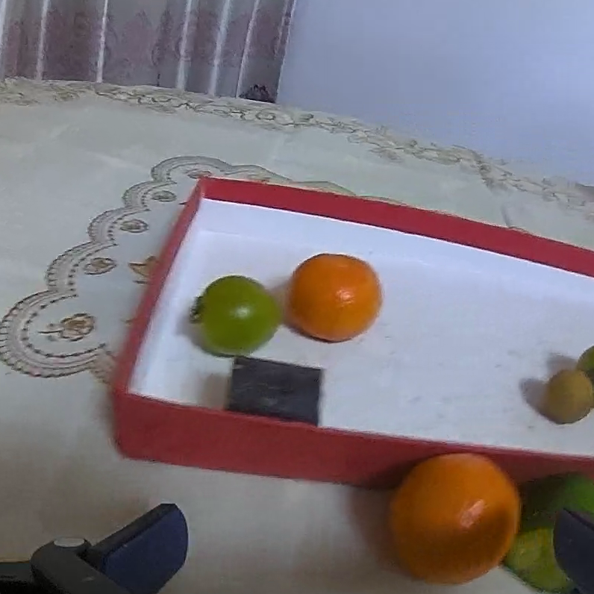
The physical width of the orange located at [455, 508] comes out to 4 centimetres.
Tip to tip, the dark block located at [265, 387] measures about 3 centimetres.
